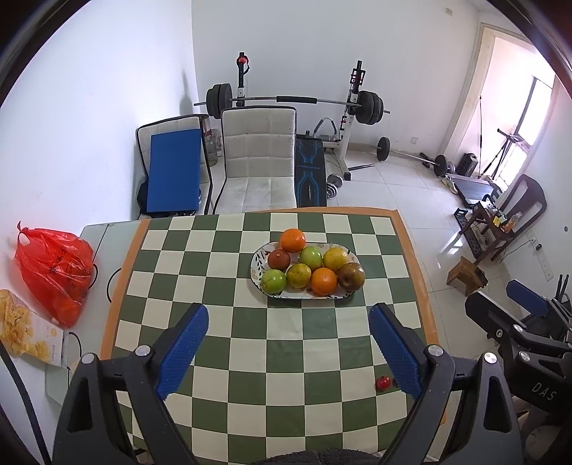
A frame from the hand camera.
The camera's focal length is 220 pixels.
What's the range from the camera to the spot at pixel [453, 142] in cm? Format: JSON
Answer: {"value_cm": 205.9}
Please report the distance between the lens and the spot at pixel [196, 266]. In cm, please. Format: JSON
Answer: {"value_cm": 55.2}
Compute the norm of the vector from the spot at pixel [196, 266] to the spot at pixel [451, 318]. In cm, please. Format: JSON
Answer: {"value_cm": 164.5}
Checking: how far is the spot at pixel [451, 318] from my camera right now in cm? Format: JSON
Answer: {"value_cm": 119.6}
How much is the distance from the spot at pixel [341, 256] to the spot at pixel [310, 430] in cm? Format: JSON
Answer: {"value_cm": 41.2}
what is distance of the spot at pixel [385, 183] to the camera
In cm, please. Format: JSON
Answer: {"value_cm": 203.3}
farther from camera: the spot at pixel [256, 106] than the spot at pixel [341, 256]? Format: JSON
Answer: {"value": true}
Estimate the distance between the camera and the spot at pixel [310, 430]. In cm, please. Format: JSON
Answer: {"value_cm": 33.1}
